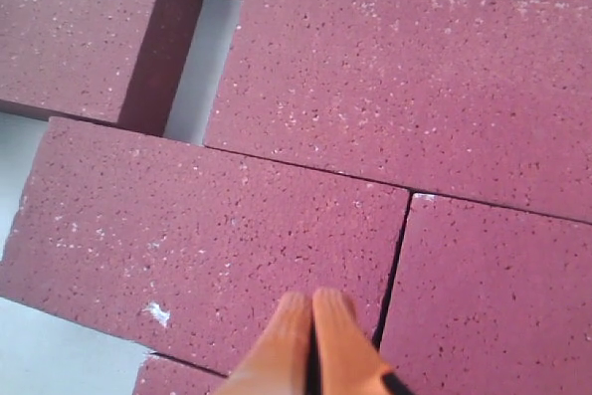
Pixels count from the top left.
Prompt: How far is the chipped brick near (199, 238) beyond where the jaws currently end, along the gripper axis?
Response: 15.8 centimeters

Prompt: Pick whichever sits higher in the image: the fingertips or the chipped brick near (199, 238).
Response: The chipped brick near (199, 238)

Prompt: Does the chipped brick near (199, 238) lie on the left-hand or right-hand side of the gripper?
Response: Left

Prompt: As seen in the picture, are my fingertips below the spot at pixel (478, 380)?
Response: No

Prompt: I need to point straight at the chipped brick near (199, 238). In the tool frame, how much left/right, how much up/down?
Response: Left by 6.6 centimeters, then down by 5.0 centimeters

